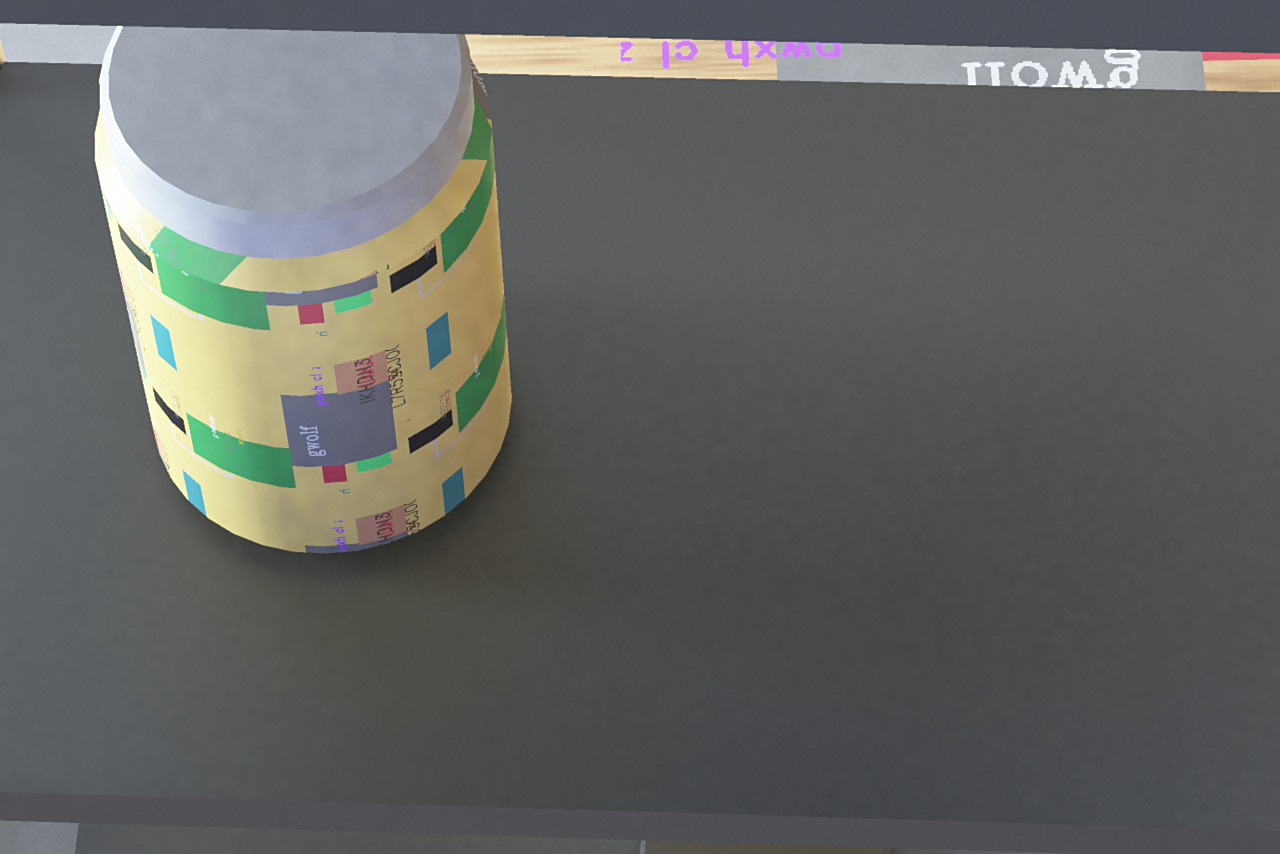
As seen in the photo, which lies farther from the camera: the surface at (664, 263) or the jar at (309, 273)?
Answer:
The surface at (664, 263).
So is the surface at (117, 843) further from the camera than 2.5 metres, would you say? Yes or no?
Answer:
No.
Does the surface at (553, 840) lie farther from the camera than the surface at (350, 539)? Yes or no?
Answer:
Yes.
Depth estimate for the surface at (507, 847), please. In m, please.
Answer:
1.116 metres.
the surface at (235, 795) further from lens than the surface at (479, 44)
Yes or no?
Answer:
No.
how far the jar at (309, 273) from the surface at (664, 263)
In m, please.
Answer:
0.153 metres.
